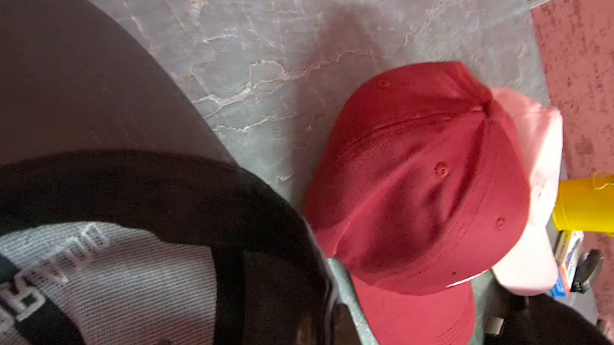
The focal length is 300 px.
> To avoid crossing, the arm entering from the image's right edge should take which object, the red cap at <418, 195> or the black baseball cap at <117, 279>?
The red cap
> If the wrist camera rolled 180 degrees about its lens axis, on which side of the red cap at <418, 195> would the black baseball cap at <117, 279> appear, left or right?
Right
